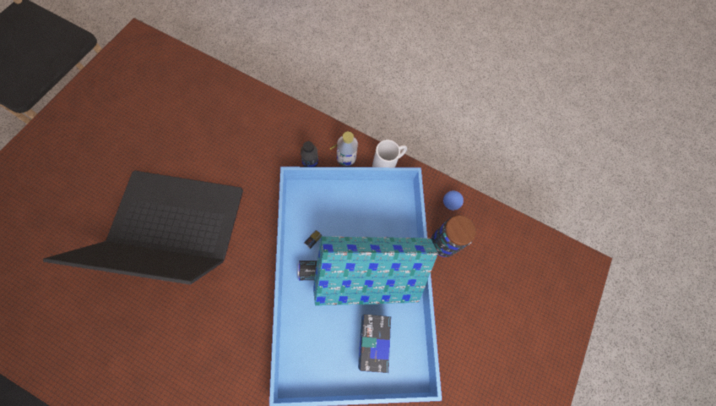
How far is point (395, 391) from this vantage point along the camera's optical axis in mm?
937

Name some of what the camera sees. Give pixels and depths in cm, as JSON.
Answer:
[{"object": "bottle", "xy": [346, 150], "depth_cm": 103.8}, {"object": "box", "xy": [375, 343], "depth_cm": 89.7}, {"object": "laptop", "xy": [164, 230], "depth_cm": 102.2}]

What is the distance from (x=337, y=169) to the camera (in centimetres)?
105.1

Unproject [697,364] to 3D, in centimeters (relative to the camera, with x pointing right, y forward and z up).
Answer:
(158.2, 172.8, -75.1)

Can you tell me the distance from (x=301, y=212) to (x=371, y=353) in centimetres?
43.1

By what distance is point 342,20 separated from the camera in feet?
7.43

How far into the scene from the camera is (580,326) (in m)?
1.02

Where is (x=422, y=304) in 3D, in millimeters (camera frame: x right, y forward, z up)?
(177, 1013, -276)

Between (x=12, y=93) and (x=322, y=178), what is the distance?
1.34 m

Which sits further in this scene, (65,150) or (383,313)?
(65,150)

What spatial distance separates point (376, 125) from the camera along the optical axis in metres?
2.04

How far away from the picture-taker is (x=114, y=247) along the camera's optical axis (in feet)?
3.15

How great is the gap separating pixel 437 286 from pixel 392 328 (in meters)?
0.17

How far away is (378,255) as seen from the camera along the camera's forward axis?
853mm

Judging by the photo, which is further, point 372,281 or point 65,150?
point 65,150

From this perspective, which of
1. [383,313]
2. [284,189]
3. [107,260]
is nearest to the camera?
[107,260]

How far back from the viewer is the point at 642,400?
1659 mm

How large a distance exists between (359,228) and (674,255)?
1829mm
